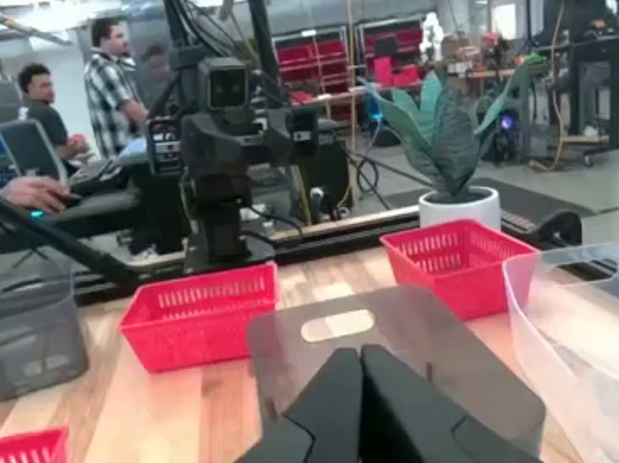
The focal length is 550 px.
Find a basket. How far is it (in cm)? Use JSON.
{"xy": [188, 317], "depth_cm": 50.0}
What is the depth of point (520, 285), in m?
0.496
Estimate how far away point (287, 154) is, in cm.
57.5
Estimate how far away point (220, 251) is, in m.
0.740
